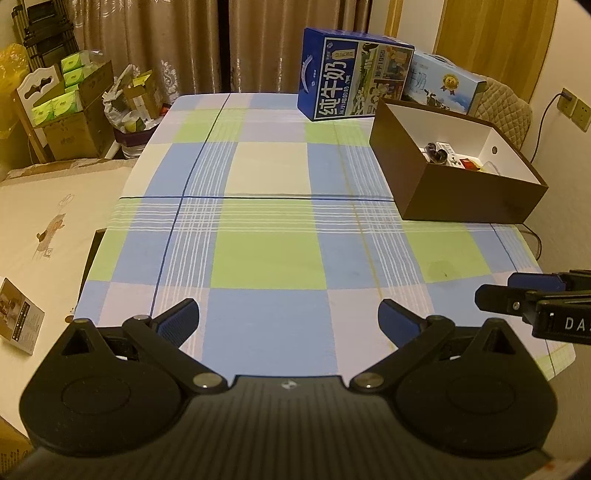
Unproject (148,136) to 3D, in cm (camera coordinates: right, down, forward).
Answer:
(-60.3, -42.4, 102.7)

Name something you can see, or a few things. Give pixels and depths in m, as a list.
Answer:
- padded chair (506, 103): 0.660 m

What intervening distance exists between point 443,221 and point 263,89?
4.774ft

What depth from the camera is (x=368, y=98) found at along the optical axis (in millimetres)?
630

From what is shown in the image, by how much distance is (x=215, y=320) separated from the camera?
0.30 m

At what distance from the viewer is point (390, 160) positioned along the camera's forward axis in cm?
47.5

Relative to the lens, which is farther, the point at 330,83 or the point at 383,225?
the point at 330,83

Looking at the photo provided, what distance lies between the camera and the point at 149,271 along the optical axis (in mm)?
338

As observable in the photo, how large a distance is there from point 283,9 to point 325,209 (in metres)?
1.35

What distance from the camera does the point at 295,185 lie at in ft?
1.55

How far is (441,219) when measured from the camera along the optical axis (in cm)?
43.6

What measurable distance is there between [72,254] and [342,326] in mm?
793

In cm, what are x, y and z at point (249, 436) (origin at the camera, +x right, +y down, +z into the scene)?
(-0.8, 3.9, 4.3)

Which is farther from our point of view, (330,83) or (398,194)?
(330,83)

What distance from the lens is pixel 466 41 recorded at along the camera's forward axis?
0.57 meters

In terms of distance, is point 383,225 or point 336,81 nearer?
point 383,225

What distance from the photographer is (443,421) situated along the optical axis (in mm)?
41

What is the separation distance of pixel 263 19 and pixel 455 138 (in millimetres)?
1278
